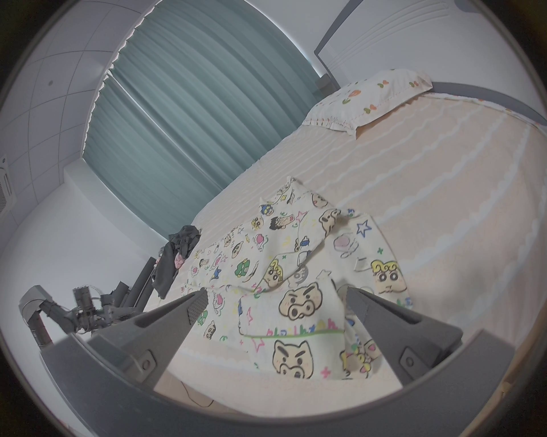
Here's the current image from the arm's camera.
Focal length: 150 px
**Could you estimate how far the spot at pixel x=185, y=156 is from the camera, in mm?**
Maybe 1516 millimeters.

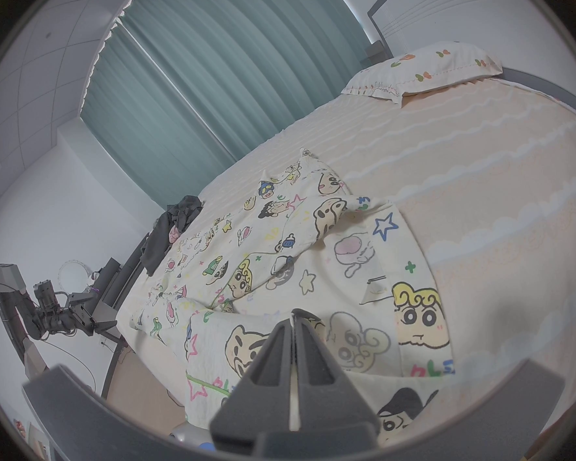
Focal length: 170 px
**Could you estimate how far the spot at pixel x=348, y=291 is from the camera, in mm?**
Maybe 115 millimeters.

